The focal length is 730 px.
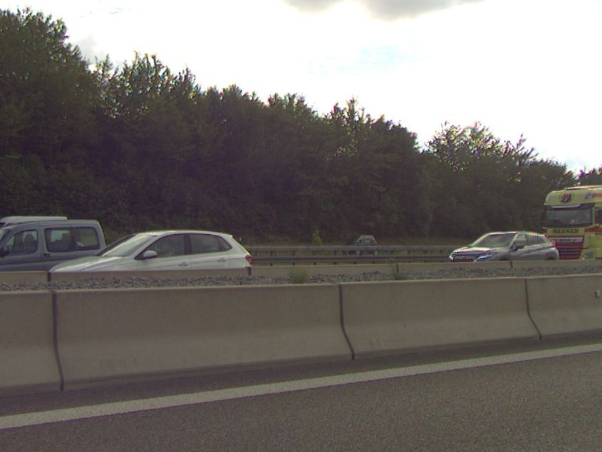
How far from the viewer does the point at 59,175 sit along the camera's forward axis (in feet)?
168

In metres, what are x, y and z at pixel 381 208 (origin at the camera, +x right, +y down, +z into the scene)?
(7.29, -1.59, 72.49)

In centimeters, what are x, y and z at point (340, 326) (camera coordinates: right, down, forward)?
(41, 109, 854)

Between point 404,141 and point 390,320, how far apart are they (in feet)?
222

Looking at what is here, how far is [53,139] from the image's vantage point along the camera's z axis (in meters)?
57.3

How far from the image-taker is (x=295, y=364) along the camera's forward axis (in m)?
7.45

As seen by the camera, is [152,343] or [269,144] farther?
[269,144]

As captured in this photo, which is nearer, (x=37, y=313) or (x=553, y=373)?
(x=37, y=313)

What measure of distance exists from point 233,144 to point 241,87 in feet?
33.2

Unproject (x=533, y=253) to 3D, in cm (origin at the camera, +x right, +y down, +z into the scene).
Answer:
(497, 58, 1749)

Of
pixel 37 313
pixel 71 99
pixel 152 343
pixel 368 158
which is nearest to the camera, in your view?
pixel 37 313

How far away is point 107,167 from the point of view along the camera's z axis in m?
56.5

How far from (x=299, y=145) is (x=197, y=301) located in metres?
58.1

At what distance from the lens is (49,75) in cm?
5045

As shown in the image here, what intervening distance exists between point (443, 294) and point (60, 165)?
46.9 meters

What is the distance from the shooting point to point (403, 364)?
780 centimetres

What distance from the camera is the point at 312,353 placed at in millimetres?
8083

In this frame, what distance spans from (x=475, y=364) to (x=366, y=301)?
139 centimetres

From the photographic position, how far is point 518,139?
282 feet

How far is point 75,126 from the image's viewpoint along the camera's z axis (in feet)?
174

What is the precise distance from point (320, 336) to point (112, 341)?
102 inches

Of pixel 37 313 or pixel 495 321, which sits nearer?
pixel 37 313

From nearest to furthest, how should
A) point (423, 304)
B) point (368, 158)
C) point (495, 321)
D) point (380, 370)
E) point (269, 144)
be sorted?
point (380, 370)
point (423, 304)
point (495, 321)
point (269, 144)
point (368, 158)
